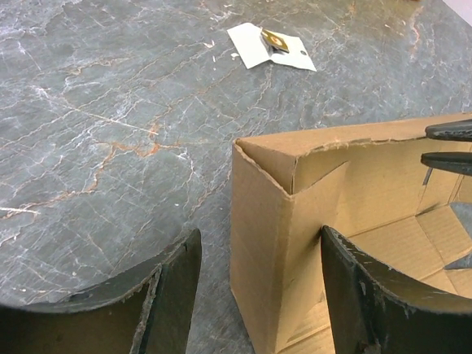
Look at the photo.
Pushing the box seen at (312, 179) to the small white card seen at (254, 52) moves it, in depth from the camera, farther
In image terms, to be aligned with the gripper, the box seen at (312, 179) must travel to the left.
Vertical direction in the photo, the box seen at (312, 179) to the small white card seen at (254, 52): up.
